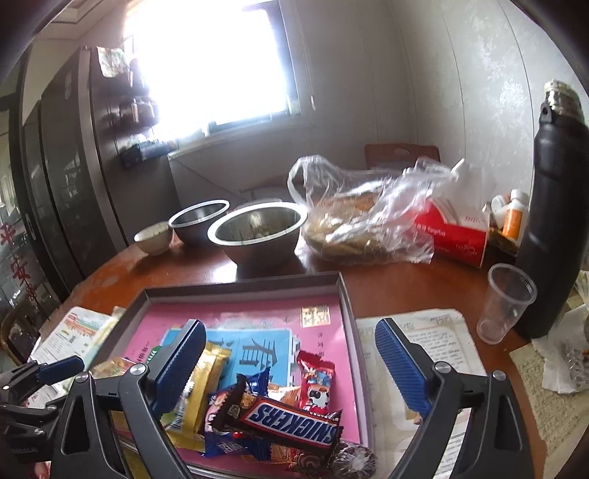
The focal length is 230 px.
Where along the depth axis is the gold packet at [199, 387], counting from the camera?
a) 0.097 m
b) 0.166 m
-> b
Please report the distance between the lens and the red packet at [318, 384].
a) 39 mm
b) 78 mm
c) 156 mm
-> c
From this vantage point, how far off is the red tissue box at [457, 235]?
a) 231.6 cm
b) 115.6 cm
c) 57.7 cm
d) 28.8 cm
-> d
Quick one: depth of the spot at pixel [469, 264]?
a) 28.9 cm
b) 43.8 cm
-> a
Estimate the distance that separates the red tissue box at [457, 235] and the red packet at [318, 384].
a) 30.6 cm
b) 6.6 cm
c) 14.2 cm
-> a
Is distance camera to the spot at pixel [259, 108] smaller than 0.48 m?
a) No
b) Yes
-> a
